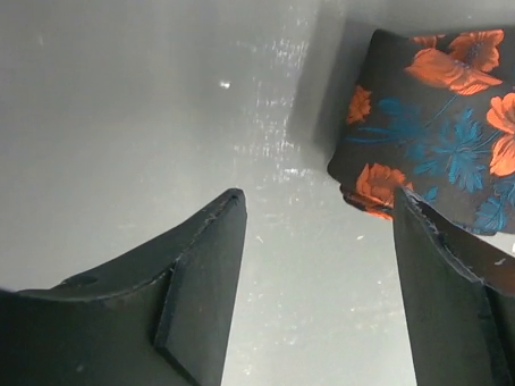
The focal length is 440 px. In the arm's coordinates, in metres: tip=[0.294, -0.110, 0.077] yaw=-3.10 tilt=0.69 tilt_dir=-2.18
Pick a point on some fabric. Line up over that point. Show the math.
Fabric: at (471, 118)
Going straight down, the gripper lands at: (256, 143)
Gap right in the picture ~ 0.072 m
Gap up in the picture ~ 0.017 m
Picture right, in the arm's axes = (cos(yaw), sin(yaw)) = (cos(-3.10), sin(-3.10)) = (-0.999, -0.042)
Picture up, in the arm's axes = (-sin(yaw), cos(yaw)) = (0.042, -0.999)
Move = gap right * picture right + gap up * picture up = 0.072 * (-0.999, -0.042) + 0.017 * (0.042, -0.999) = (-0.071, -0.020) m
Target = tip + move = (0.294, -0.110) + (-0.071, -0.020) = (0.223, -0.130) m
Distance to move = sqrt((-0.071)**2 + (-0.020)**2) = 0.074 m
Lined up before the move (within 0.02 m)? 0.074 >= 0.02, so no
